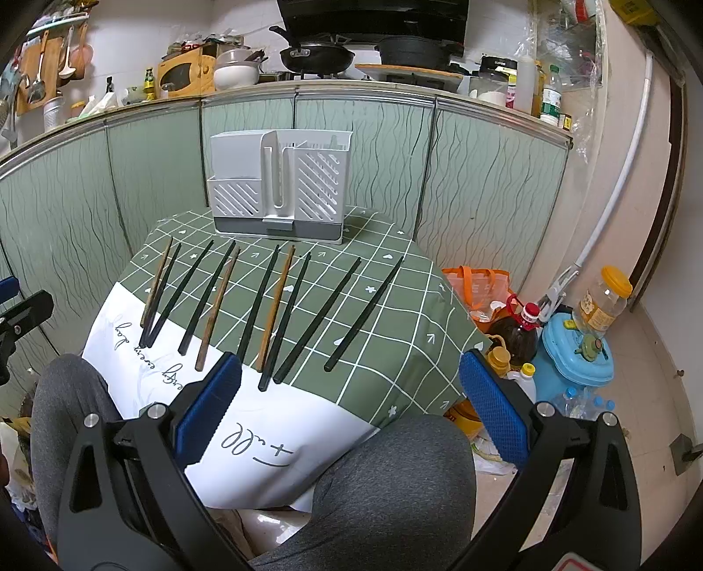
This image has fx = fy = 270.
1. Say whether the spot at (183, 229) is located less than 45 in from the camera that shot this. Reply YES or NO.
YES.
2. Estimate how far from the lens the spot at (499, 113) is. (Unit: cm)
57.2
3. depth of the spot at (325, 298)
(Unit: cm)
34.6
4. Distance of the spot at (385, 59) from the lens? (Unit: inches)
31.0
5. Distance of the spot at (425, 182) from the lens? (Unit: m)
0.765
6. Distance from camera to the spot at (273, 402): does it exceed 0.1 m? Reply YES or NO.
YES.
